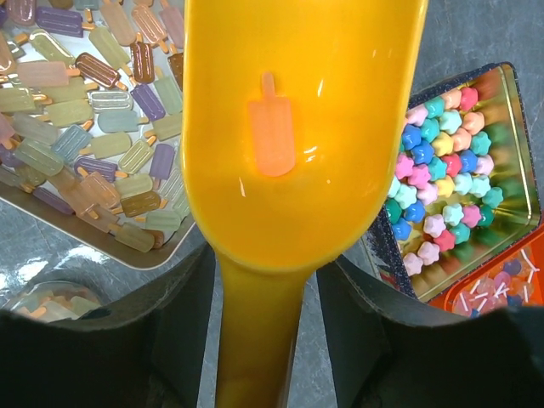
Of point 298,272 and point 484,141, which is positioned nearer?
point 298,272

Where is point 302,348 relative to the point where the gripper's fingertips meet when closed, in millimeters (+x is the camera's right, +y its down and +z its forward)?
(33, 120, 177)

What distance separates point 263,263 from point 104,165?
19.7 cm

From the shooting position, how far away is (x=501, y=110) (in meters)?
0.32

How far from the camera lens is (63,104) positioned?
8.96 inches

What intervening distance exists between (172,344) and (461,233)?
0.35 metres

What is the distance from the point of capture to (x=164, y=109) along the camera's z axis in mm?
252

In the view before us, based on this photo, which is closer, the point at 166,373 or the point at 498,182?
the point at 166,373

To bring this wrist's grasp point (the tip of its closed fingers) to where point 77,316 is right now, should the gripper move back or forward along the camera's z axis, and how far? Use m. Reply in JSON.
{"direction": "forward", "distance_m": 0.059}

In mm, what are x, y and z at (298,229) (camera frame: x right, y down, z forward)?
(8, 7, 98)

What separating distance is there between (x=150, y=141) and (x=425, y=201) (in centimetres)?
26.1

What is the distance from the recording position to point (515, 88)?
0.984 ft

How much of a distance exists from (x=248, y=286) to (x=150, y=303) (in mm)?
28

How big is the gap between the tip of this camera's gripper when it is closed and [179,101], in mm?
160

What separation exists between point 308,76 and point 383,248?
0.755ft

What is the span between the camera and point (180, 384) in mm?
92

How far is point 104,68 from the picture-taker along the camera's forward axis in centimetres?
23.4

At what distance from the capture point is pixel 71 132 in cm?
23.3

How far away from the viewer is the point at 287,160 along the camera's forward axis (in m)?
0.10

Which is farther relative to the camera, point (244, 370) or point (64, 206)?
point (64, 206)

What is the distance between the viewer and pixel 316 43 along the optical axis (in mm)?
95

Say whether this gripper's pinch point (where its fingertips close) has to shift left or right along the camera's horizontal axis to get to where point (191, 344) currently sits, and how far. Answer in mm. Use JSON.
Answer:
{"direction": "left", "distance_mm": 23}

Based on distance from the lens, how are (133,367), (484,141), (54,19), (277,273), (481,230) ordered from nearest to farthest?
(133,367), (277,273), (54,19), (484,141), (481,230)

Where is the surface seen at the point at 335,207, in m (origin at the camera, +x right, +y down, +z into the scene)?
(0.019, 0.001, 0.099)

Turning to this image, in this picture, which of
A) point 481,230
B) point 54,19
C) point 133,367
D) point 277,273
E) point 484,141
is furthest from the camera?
point 481,230

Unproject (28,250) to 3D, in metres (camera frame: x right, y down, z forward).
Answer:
(-0.177, 0.033, 0.240)

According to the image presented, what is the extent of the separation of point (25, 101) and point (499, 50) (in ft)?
1.45
